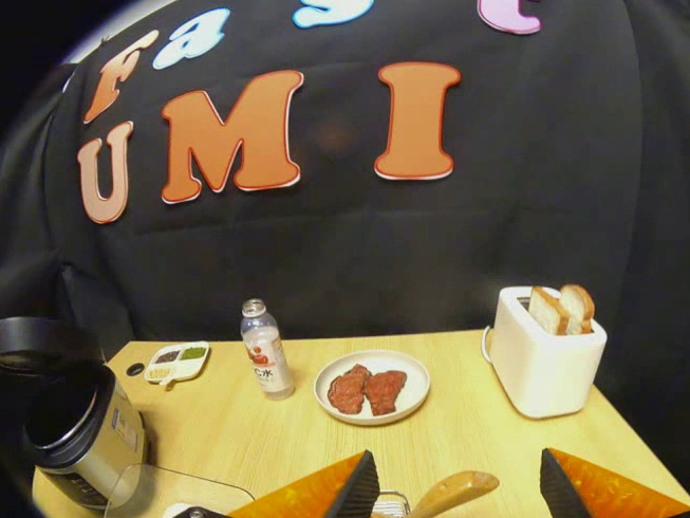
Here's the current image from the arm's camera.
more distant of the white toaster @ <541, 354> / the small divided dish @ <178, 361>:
The small divided dish.
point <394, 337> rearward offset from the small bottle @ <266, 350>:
19.1cm.
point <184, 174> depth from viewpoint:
73.6cm.
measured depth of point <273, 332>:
54.9cm.
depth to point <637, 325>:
57.4cm.
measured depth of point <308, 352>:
71.9cm.
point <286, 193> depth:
72.2cm.
